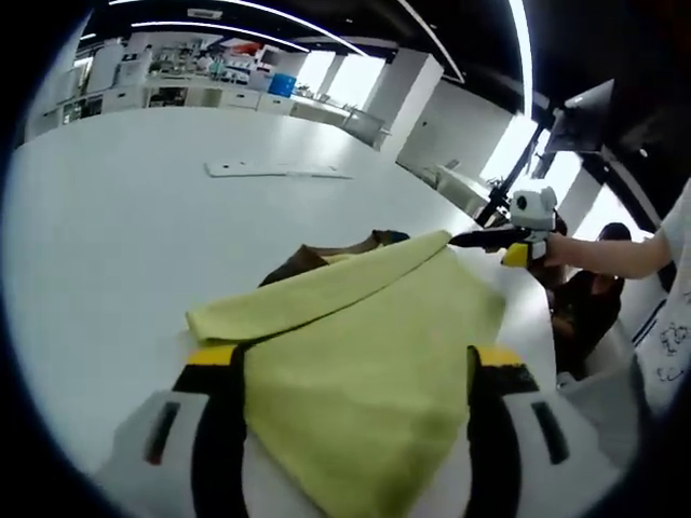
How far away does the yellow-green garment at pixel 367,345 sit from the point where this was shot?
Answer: About 16.4 centimetres from the camera.
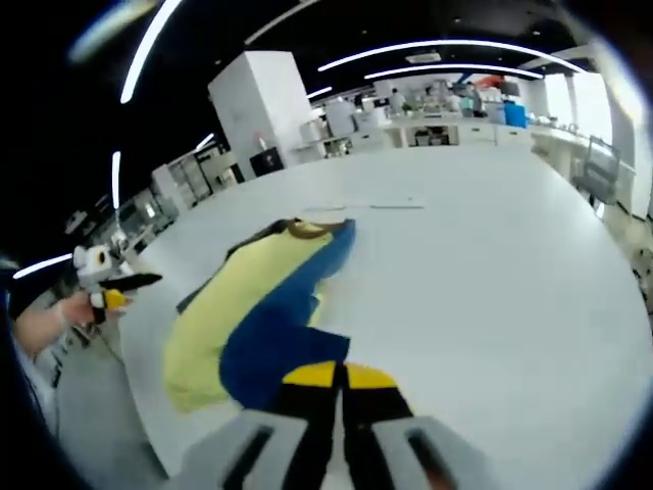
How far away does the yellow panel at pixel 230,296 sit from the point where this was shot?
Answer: About 30.8 centimetres from the camera.
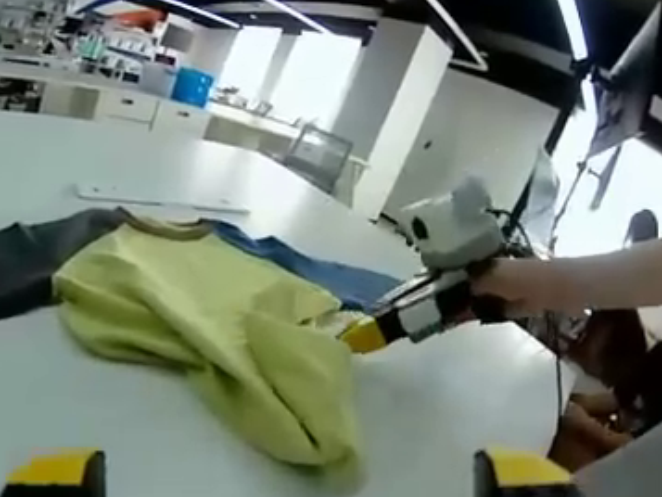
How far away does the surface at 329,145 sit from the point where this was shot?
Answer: About 313.9 centimetres from the camera.
